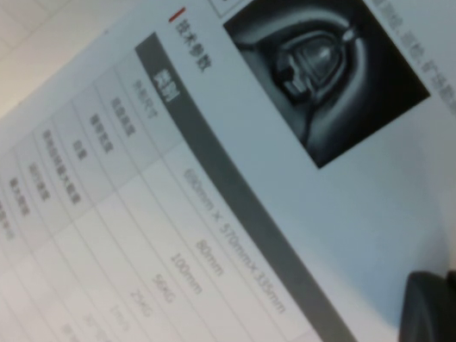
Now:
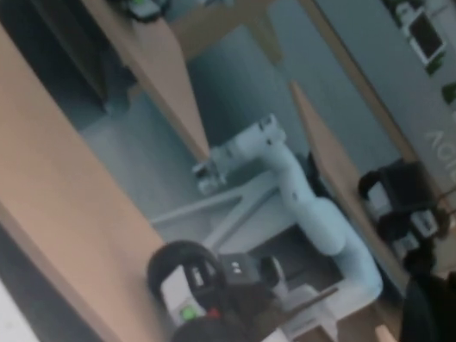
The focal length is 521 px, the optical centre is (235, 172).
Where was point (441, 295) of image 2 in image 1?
on the gripper
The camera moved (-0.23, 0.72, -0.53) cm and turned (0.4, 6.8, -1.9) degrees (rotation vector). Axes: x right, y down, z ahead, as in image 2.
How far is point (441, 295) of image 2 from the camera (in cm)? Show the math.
Same point in image 1: it moves with the camera, so can't triangulate
Estimated depth ≈ 10.2 cm
